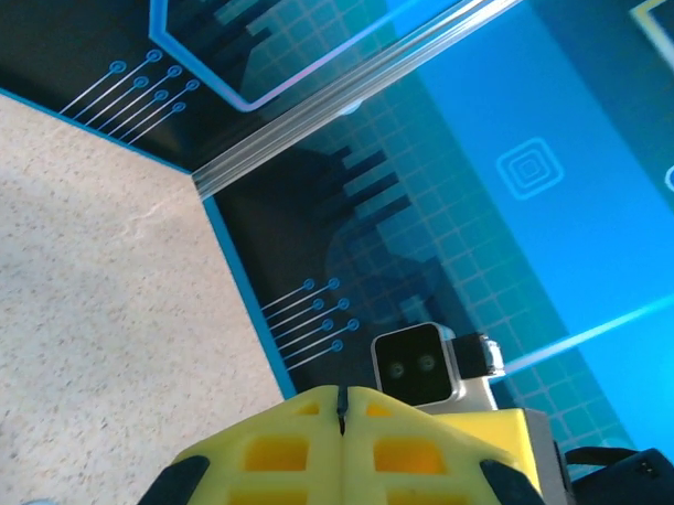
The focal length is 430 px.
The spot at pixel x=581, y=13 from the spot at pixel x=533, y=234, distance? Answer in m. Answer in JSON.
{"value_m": 0.332}
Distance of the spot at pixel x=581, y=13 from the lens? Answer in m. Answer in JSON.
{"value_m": 0.624}
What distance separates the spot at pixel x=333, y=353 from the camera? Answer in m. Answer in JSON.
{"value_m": 0.692}
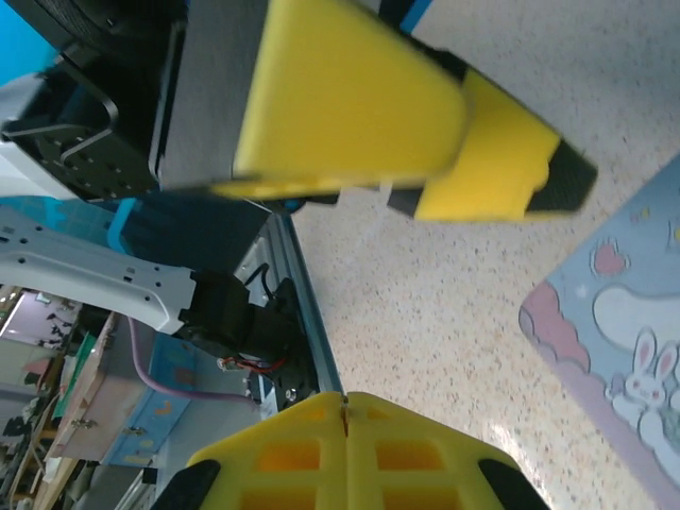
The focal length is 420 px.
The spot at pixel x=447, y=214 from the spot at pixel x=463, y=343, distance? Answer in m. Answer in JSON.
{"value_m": 0.195}
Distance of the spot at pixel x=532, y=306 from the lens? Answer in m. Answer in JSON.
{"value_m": 0.201}
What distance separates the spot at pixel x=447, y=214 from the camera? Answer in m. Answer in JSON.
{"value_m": 0.152}
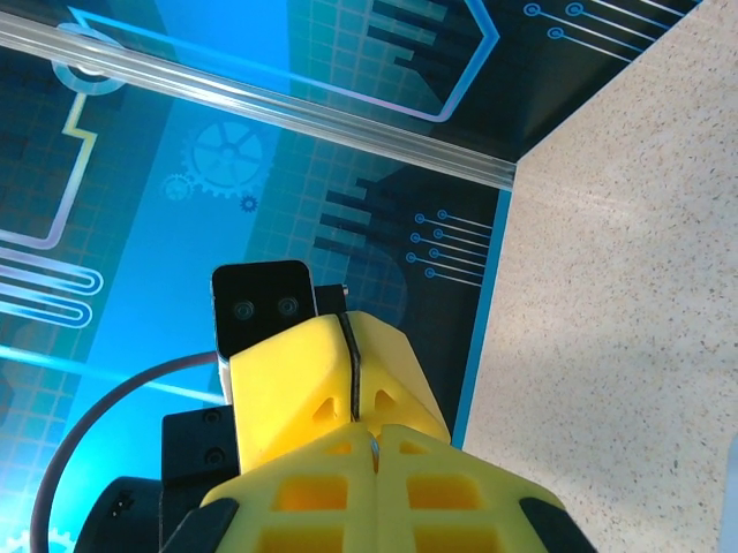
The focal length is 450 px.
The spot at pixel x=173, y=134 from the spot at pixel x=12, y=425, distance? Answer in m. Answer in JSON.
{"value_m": 0.519}
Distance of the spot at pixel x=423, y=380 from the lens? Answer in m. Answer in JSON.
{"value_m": 0.116}
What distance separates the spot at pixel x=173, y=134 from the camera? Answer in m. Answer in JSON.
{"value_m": 0.765}
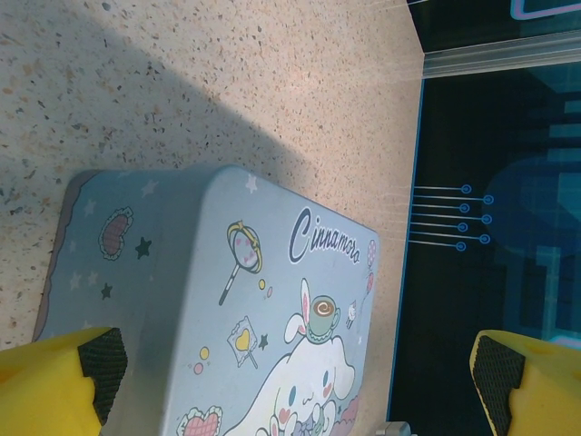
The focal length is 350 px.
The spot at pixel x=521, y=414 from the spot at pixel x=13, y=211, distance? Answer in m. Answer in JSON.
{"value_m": 0.159}
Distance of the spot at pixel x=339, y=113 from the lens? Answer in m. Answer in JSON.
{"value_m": 0.354}
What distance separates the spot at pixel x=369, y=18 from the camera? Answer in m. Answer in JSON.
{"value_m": 0.407}
